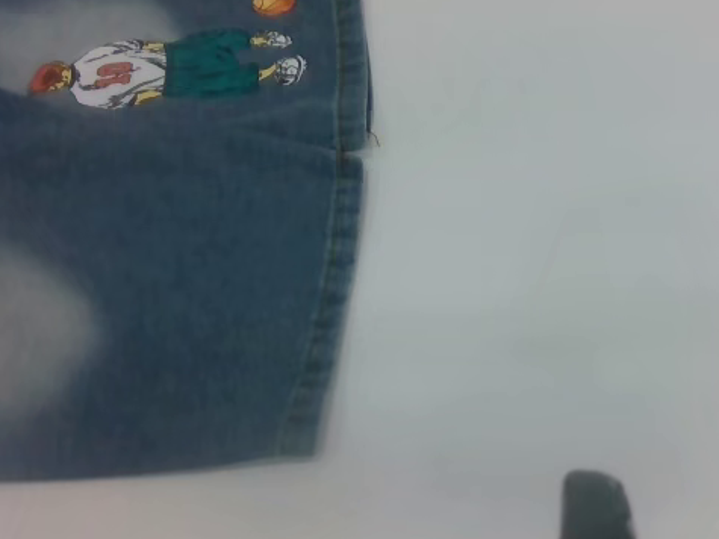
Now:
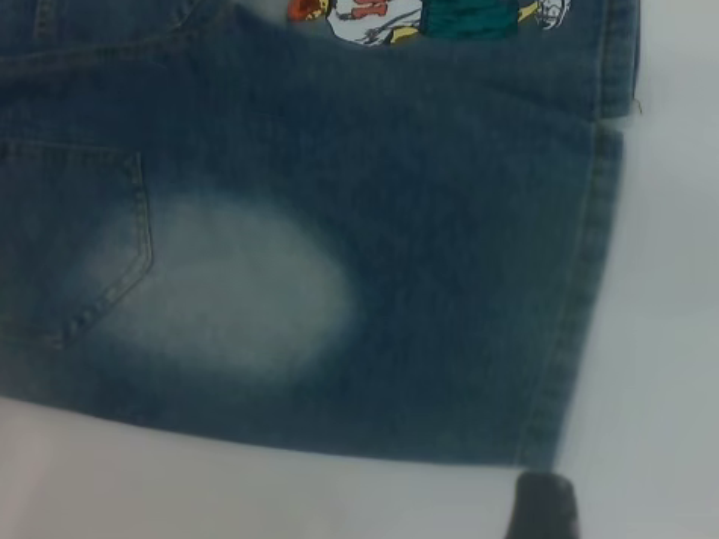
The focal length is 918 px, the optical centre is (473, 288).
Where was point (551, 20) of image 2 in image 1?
[290, 77]
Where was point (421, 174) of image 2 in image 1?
[169, 209]
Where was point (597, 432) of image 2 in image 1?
[357, 414]
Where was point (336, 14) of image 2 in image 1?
[79, 85]
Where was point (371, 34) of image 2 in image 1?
[115, 99]
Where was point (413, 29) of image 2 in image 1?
[157, 92]
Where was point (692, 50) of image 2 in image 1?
[418, 93]
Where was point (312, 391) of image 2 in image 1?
[54, 419]
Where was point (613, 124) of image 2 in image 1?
[353, 153]
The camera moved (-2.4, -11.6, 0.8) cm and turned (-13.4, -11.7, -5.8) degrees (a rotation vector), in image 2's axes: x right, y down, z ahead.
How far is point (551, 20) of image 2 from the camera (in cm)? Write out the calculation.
In image 1: (290, 77)
Lens distortion: small
Corrected for the turn = (290, 77) rotated by (13.4, 11.7, 5.8) degrees = (508, -170)
Shift in y = -170 - 20 = -190 px
Pixels from centre = -170 - 288 = -458 px
Depth = (focal length * move down - pixels from centre * move ahead) / shift = (918 * (-11.6) - (-458) * 0.8) / (-190) = (-10648.8 - (-366.4)) / (-190) = -10282.4 / (-190) = 54.1 cm
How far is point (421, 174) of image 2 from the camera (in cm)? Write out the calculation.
In image 1: (169, 209)
Lens distortion: small
Corrected for the turn = (169, 209) rotated by (13.4, 11.7, 5.8) degrees = (377, -29)
Shift in y = -29 - 174 = -203 px
Pixels from centre = -29 - 288 = -317 px
Depth = (focal length * move down - pixels from centre * move ahead) / shift = (918 * (-11.6) - (-317) * 0.8) / (-203) = (-10648.8 - (-253.6)) / (-203) = -10395.2 / (-203) = 51.2 cm
